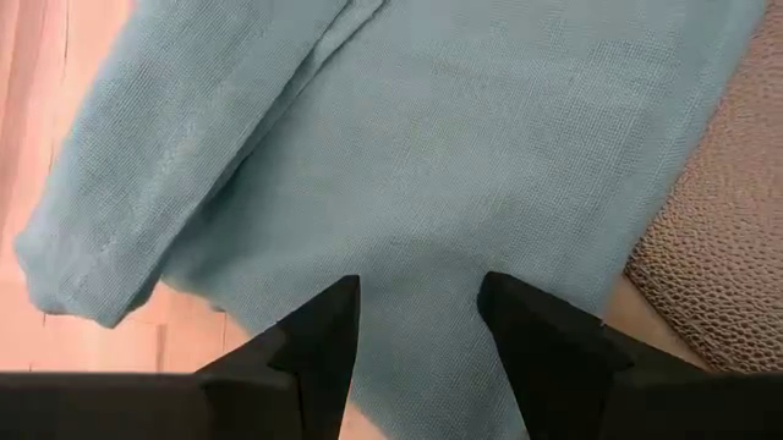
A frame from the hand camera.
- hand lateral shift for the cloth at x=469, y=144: right: 1.1 centimetres
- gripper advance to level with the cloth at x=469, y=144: 1.5 centimetres
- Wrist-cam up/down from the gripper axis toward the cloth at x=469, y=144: up
